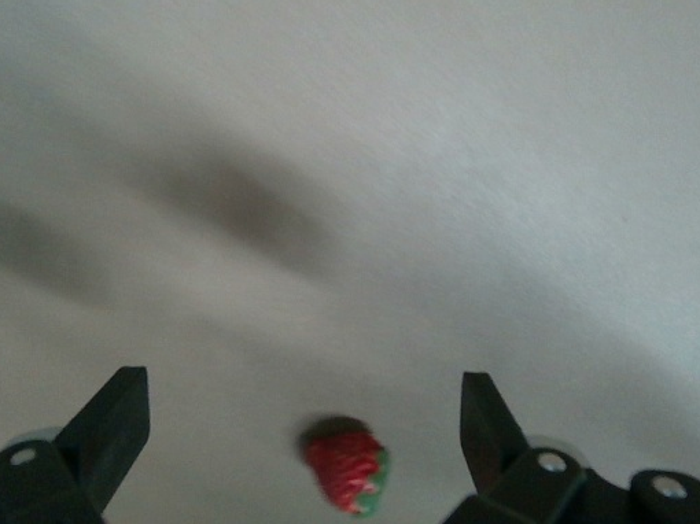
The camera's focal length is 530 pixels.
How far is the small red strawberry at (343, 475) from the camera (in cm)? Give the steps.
Physical span ≈ 3.0 cm
Endpoints: (321, 488), (385, 452)
Apparent span = √((385 − 321)² + (488 − 452)²) = 73 px
Depth = focal length × physical span / apparent span = 530 × 3.0 / 73 = 21.8 cm
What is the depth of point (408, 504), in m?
0.251
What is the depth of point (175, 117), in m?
0.181
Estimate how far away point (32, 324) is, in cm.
19.3
